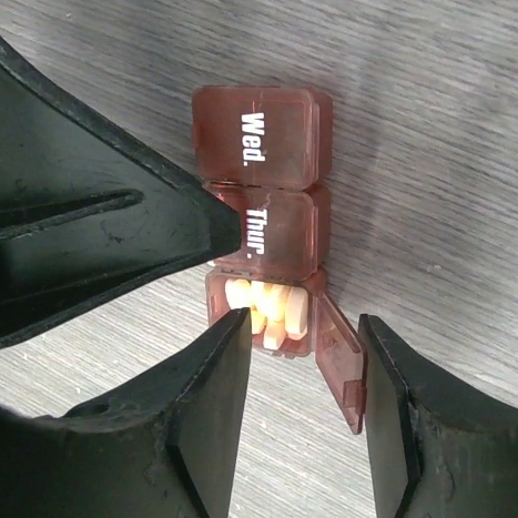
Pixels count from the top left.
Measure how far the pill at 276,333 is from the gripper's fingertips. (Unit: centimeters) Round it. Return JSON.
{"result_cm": 1}

